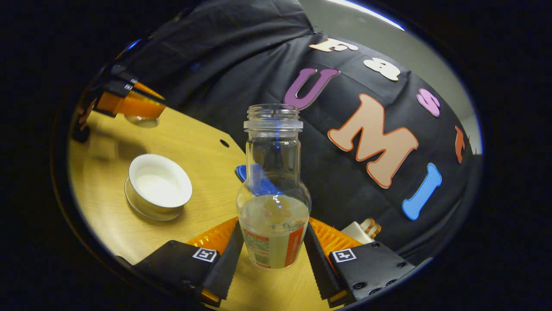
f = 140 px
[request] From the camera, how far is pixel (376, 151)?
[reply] The camera is 449mm from pixel (376, 151).
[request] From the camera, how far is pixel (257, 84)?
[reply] The camera is 734mm from pixel (257, 84).
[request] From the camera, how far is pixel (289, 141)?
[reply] The camera is 81mm from pixel (289, 141).
